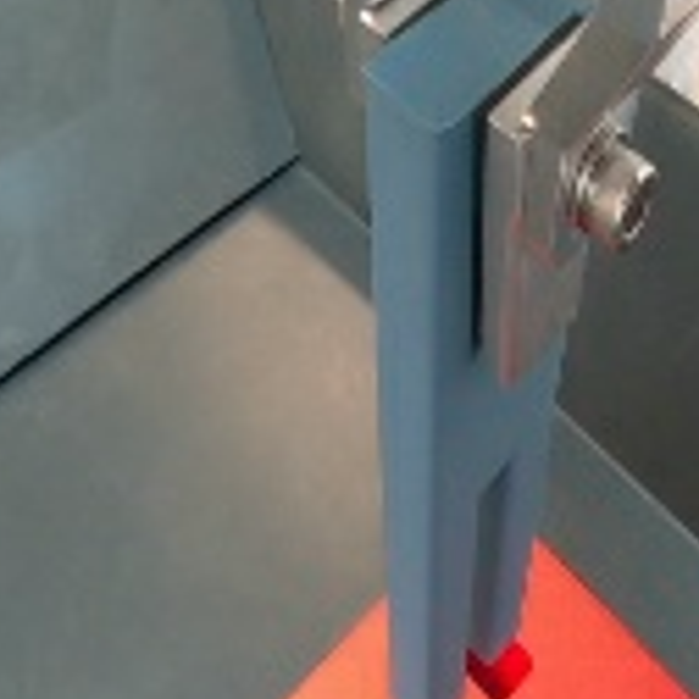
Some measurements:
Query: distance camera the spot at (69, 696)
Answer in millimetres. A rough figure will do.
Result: About 418 millimetres from the camera.
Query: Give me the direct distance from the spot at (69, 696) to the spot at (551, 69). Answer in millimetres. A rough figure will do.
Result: Approximately 375 millimetres.
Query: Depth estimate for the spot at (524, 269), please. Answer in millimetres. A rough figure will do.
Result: Looks like 128 millimetres.
